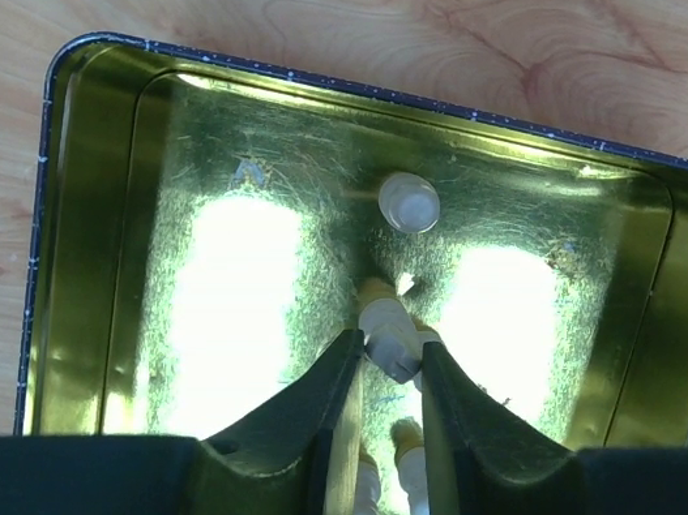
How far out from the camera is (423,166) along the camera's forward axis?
6.83 inches

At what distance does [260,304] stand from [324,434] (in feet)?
0.350

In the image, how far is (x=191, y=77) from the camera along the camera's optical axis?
17.0cm

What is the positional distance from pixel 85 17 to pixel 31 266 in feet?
0.277

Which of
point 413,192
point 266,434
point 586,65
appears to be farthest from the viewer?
point 586,65

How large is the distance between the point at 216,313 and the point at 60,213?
0.062 meters

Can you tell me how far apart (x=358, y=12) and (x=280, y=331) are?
0.332ft

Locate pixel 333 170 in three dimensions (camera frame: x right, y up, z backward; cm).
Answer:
(-0.3, 2.7, -17.5)

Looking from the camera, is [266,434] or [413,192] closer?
[266,434]

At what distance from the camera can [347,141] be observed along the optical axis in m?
0.173

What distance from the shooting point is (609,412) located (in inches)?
7.29

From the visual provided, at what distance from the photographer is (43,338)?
0.138 metres

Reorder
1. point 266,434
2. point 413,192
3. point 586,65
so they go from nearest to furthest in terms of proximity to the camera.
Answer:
point 266,434, point 413,192, point 586,65

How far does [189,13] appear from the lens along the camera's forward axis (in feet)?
0.560

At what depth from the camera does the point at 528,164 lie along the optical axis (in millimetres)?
172

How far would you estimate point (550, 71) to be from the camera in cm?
17.0

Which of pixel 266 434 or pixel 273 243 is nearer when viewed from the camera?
pixel 266 434

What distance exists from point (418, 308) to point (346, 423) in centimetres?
9.2

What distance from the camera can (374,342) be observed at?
5.73 inches

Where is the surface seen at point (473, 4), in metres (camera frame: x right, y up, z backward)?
(0.039, 0.075, -0.167)

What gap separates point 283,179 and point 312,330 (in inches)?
1.94

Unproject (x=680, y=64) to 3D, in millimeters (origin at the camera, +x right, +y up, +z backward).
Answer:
(105, 60, -168)
